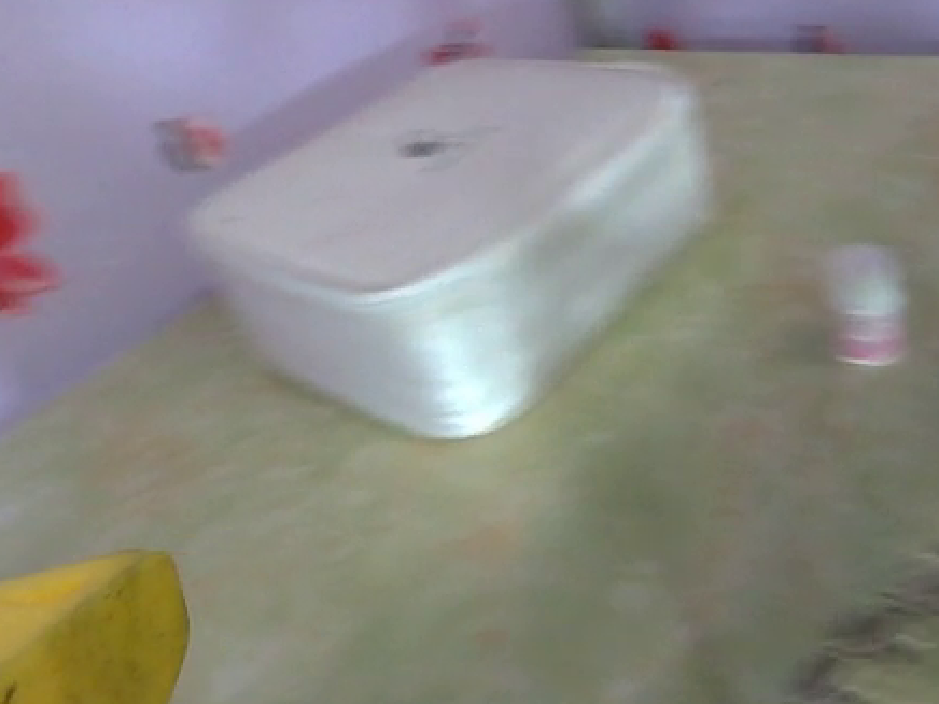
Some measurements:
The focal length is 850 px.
Q: Based on this wrist cam shot, is the small white vial left of where the TCP is now?
A: no
Q: Question for the scene: gripper goes 18 in ahead in its facing direction — is the small white vial still beyond it?
A: no
